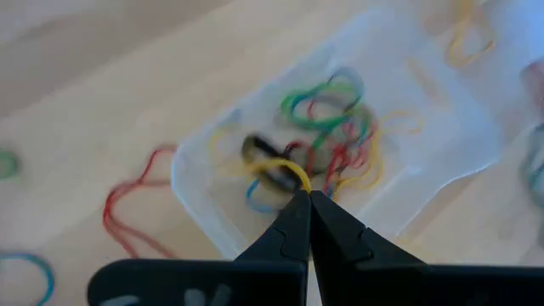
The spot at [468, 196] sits 286 millimeters from the camera.
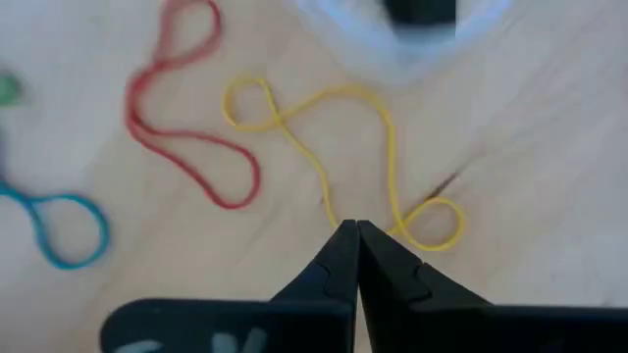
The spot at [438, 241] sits 149 millimeters from the camera.
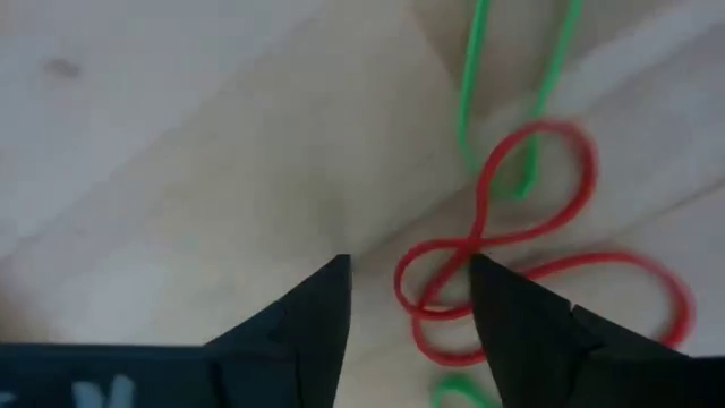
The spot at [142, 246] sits 122 millimeters from the camera.
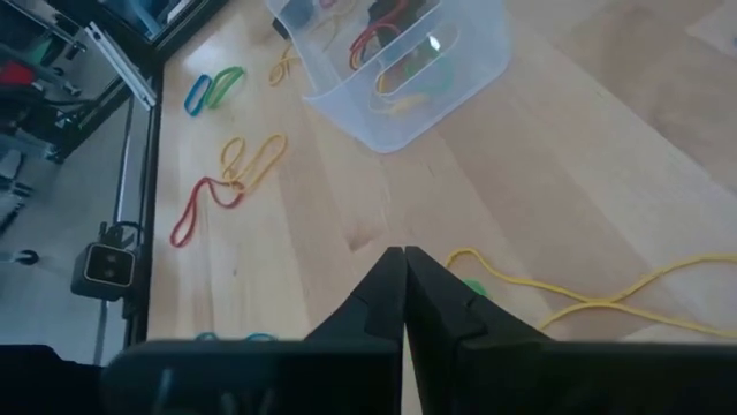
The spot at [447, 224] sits 231 millimeters from the camera.
